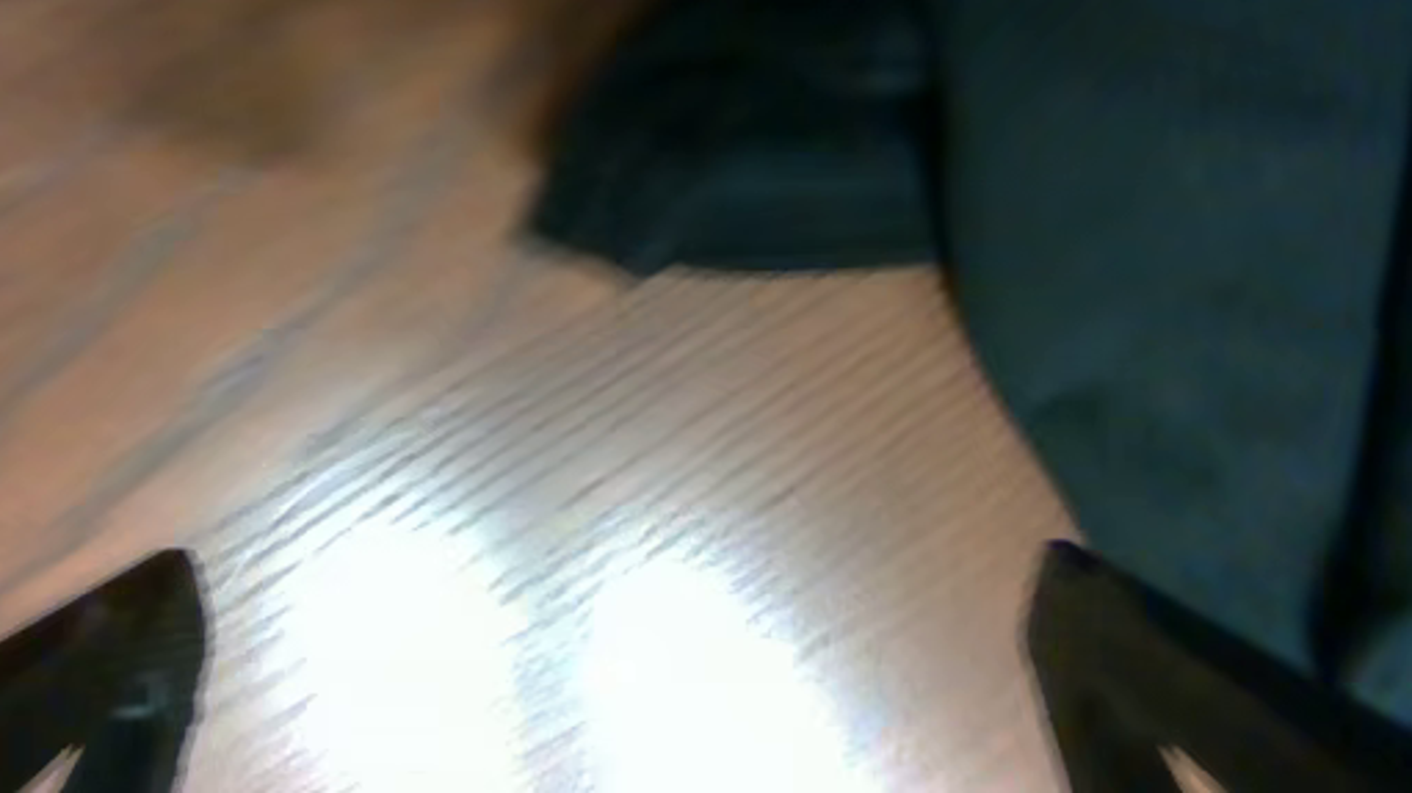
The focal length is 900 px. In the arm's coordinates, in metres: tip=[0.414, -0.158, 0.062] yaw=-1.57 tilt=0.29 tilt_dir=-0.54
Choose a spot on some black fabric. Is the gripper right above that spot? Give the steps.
Black fabric: pixel (1178, 128)
Where the gripper would land: (550, 411)
Error right in the picture ≈ 0.105 m
Error up in the picture ≈ 0.052 m
Picture right, in the arm's axes = (cos(yaw), sin(yaw)) = (cos(-1.57), sin(-1.57)) = (0.001, -1.000)
Picture up, in the arm's axes = (-sin(yaw), cos(yaw)) = (1.000, 0.001)
Move = error right × picture right + error up × picture up = 0.105 × (0.001, -1.000) + 0.052 × (1.000, 0.001) = (0.052, -0.105) m
New position = tip + move = (0.414, -0.158) + (0.052, -0.105) = (0.466, -0.263) m
Distance to move = √(0.052² + (-0.105)²) = 0.117 m
Lined up (within 0.02 m)? 0.117 ≥ 0.02, so no
